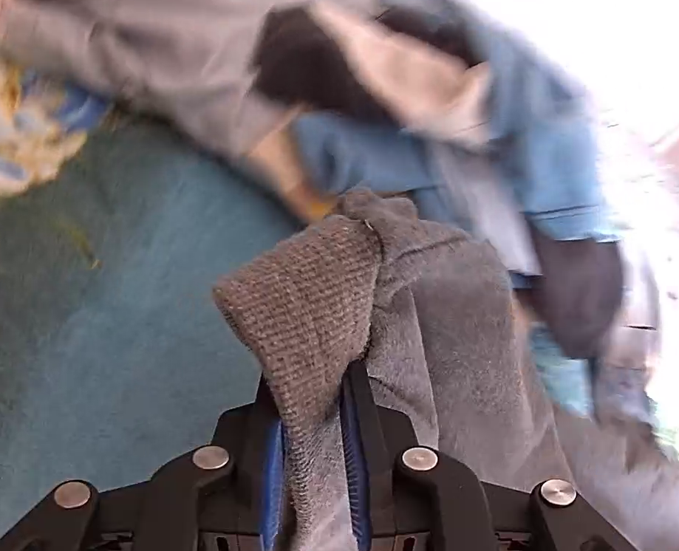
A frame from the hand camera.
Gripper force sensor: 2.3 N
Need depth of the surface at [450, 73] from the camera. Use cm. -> 32.3
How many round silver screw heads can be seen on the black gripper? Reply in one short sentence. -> There are three round silver screw heads.
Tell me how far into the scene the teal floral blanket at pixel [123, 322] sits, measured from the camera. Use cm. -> 27.7
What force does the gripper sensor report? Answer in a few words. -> 2.3 N
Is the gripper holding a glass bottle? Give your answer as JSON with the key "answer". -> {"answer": "no"}
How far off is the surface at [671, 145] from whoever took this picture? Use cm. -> 153.6
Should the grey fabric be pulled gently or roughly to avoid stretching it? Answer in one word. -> Gently
